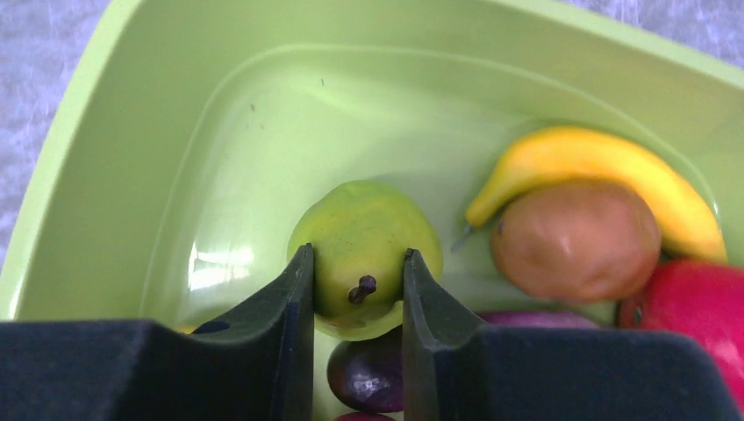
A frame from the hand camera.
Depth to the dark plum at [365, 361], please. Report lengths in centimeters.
Maybe 17.5 cm.
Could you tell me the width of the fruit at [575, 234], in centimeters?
The fruit at [575, 234]: about 8.1 cm.
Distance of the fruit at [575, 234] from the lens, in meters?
Looks like 0.175 m.
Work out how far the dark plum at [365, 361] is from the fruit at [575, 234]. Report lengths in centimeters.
They're about 11.3 cm apart.
